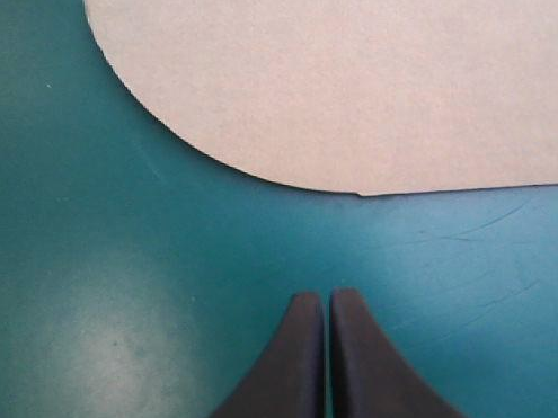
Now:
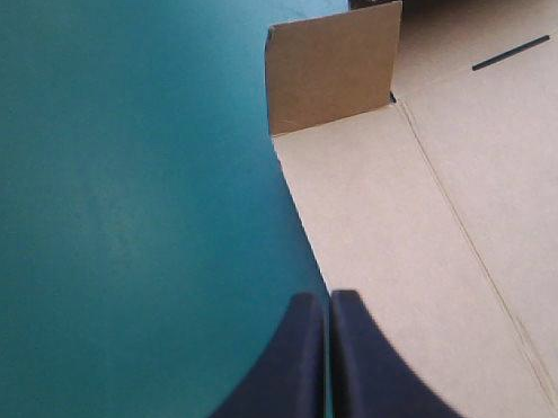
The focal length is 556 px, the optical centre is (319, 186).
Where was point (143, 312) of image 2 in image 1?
out of view
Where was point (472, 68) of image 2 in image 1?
out of view
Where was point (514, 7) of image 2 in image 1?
out of view
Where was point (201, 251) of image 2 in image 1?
out of view
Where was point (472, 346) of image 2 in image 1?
out of view
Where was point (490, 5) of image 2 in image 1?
out of view
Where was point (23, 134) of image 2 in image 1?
out of view
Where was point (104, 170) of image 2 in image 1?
out of view
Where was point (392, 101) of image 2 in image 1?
out of view
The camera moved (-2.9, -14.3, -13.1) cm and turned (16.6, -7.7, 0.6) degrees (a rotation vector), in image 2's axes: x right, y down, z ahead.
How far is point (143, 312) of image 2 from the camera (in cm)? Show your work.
Same point in image 1: out of view, so can't triangulate
Estimated depth ≈ 38.1 cm
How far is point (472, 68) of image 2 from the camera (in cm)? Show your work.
Same point in image 1: out of view, so can't triangulate
Estimated depth ≈ 40.7 cm
